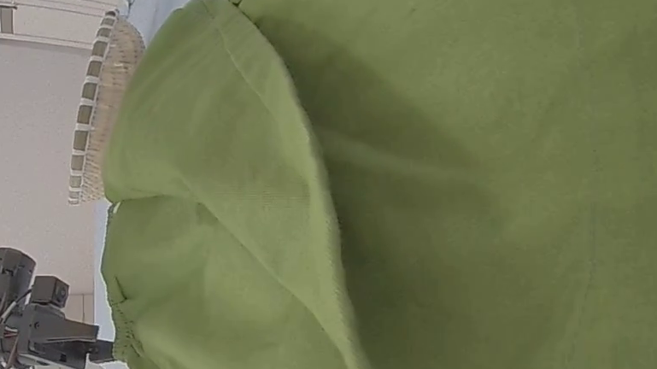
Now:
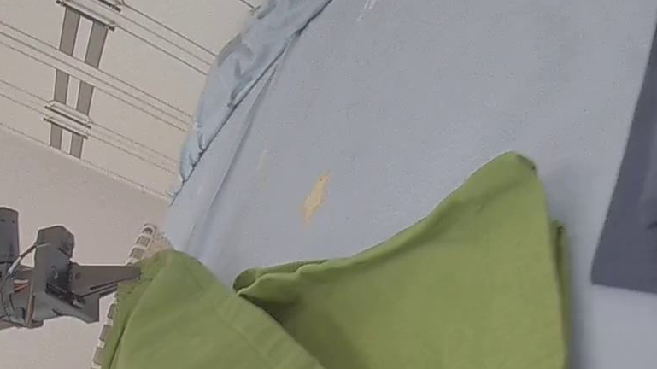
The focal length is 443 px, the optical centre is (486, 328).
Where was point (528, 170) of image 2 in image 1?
out of view
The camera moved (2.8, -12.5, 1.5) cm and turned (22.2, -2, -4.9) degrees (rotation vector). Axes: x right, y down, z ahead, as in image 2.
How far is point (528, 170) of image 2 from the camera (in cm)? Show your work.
Match in image 1: out of view, so can't triangulate
Depth by eye ≈ 12.1 cm
